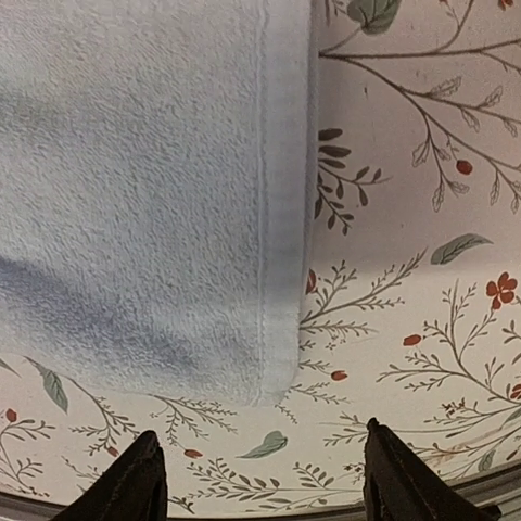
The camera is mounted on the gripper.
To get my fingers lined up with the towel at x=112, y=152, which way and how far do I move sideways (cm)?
5.4 centimeters left
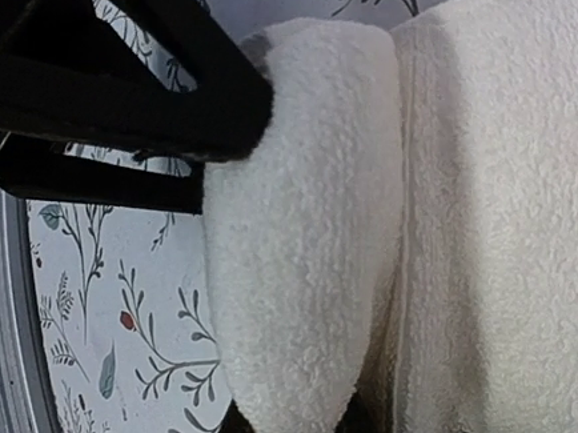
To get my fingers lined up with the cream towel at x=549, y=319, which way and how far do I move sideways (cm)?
5.1 centimeters right
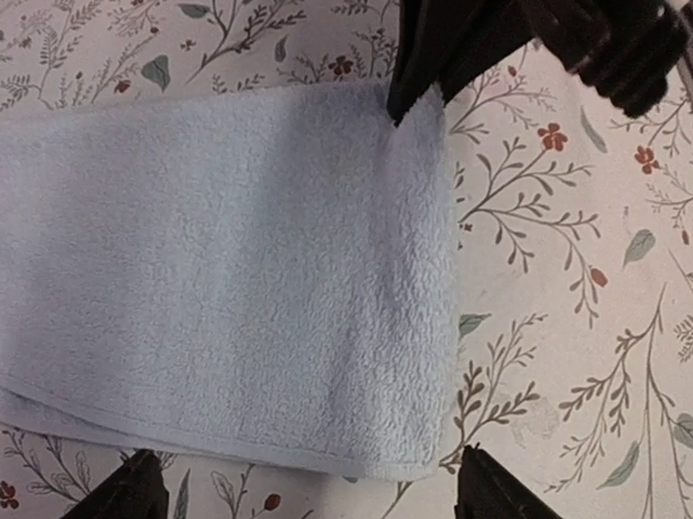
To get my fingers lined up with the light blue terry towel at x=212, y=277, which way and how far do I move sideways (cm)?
4.3 centimeters left
